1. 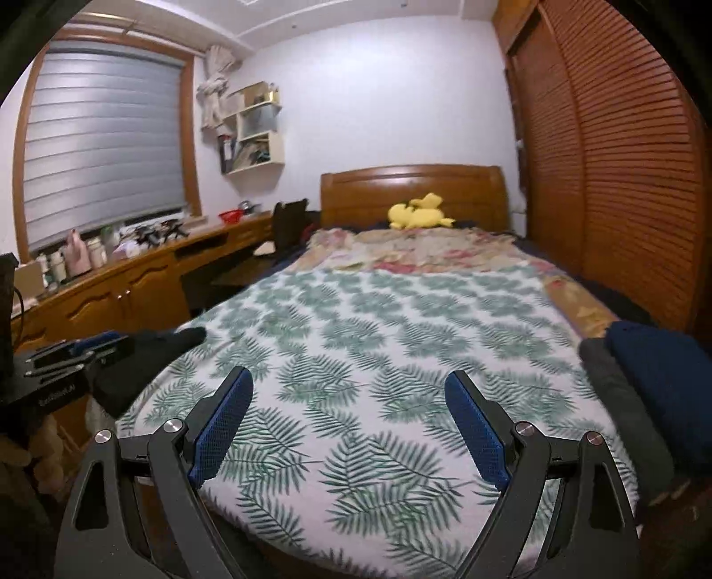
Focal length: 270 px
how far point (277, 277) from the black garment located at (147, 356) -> roughly 0.78 meters
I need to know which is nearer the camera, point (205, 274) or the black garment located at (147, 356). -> the black garment located at (147, 356)
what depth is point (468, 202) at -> roughly 1.82 meters
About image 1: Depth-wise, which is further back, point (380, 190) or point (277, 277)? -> point (380, 190)
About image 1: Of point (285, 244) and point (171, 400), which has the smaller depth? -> point (171, 400)
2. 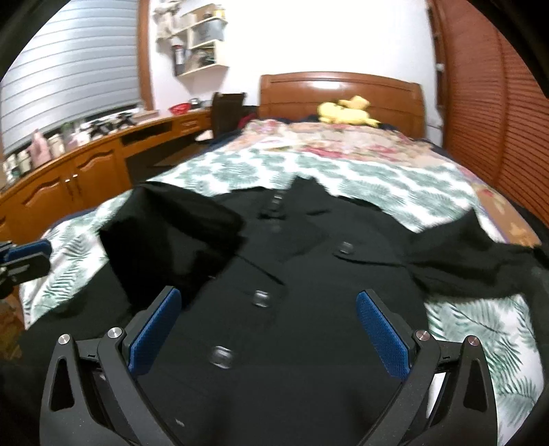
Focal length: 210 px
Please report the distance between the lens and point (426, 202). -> roughly 0.44 meters
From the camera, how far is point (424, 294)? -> roughly 0.22 meters
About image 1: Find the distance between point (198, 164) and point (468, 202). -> roughly 2.15 meters
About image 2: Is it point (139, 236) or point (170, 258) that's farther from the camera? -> point (170, 258)
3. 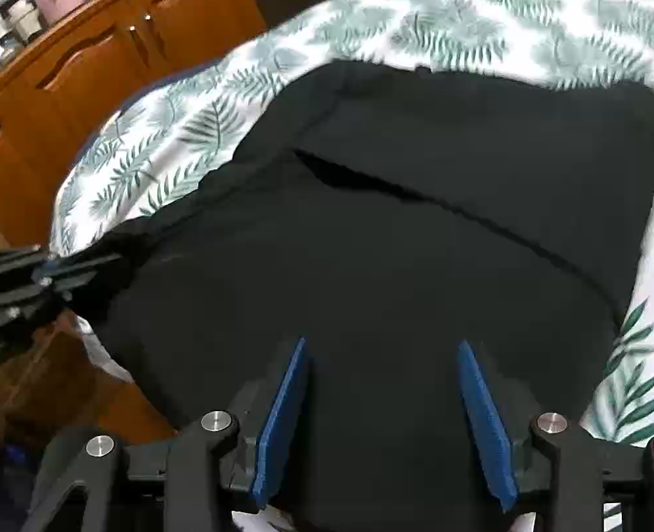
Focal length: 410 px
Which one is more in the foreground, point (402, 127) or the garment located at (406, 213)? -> the garment located at (406, 213)
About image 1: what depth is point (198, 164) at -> roughly 1.80 meters
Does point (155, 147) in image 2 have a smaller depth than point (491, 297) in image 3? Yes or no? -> no
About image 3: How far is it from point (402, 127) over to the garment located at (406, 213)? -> roughly 0.05 meters
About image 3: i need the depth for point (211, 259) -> roughly 0.18 meters
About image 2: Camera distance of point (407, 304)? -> roughly 0.20 meters
